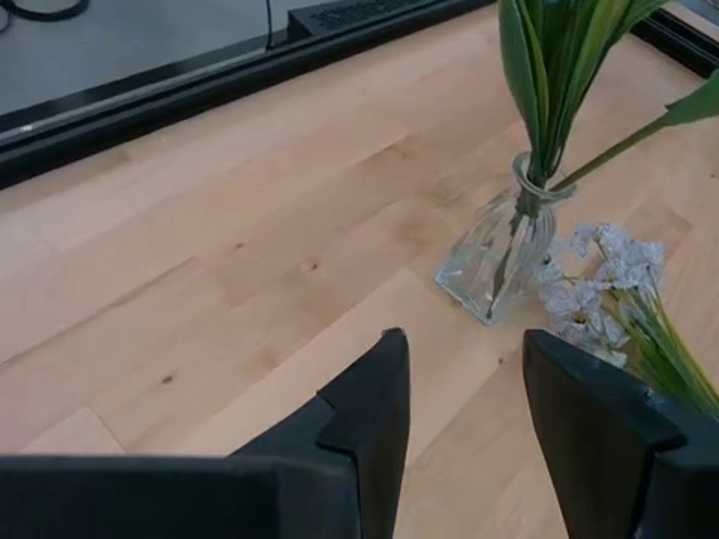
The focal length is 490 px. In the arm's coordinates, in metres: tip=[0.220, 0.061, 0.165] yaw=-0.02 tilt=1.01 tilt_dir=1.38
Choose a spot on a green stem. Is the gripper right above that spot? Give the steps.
Green stem: pixel (569, 180)
Going straight down, the gripper lands at: (351, 508)
Error right in the picture ≈ 0.086 m
Error up in the picture ≈ 0.141 m
Picture right, in the arm's axes = (cos(yaw), sin(yaw)) = (cos(-0.02), sin(-0.02)) = (1.000, -0.020)
Picture up, in the arm's axes = (-sin(yaw), cos(yaw)) = (0.020, 1.000)
Move = error right · picture right + error up · picture up = 0.086 · (1.000, -0.020) + 0.141 · (0.020, 1.000) = (0.089, 0.139) m
New position = tip + move = (0.220, 0.061) + (0.089, 0.139) = (0.309, 0.200) m
Distance to move = √(0.089² + 0.139²) = 0.165 m
Lined up (within 0.02 m)? 0.165 ≥ 0.02, so no
